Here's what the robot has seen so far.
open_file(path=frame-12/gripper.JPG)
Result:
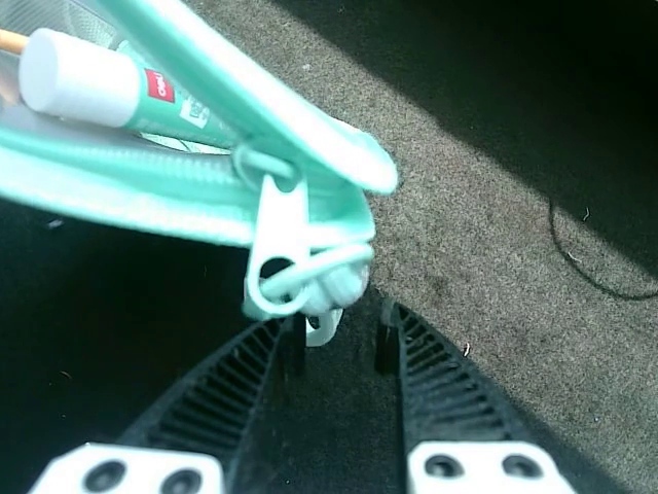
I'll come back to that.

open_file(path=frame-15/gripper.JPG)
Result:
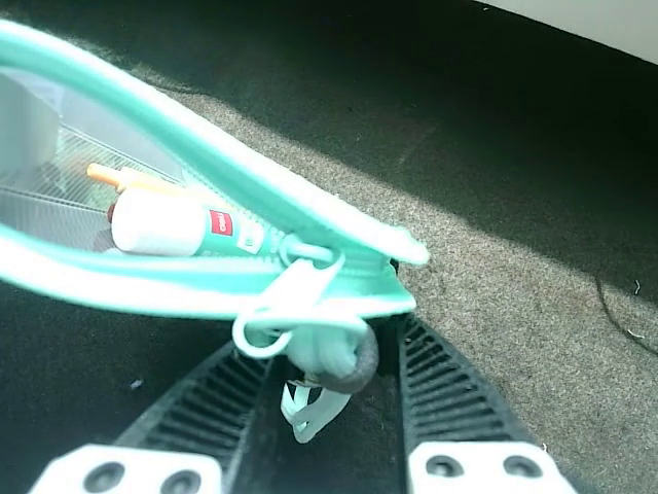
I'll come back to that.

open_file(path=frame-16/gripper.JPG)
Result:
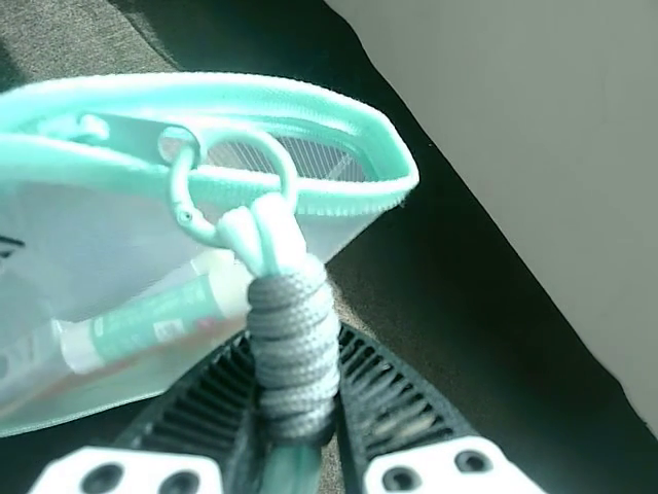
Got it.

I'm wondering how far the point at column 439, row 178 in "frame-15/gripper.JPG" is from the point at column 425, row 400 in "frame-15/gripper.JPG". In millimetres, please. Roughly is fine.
226mm

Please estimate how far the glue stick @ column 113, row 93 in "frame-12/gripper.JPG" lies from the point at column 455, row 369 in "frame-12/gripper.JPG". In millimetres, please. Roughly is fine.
108mm

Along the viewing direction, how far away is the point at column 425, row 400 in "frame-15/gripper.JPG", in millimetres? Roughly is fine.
94mm

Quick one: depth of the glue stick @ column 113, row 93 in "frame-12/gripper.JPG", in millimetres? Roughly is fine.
119mm

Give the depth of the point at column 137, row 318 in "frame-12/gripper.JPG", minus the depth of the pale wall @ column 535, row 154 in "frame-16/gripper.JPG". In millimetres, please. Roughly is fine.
-138mm

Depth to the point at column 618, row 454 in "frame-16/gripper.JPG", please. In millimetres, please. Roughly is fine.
397mm

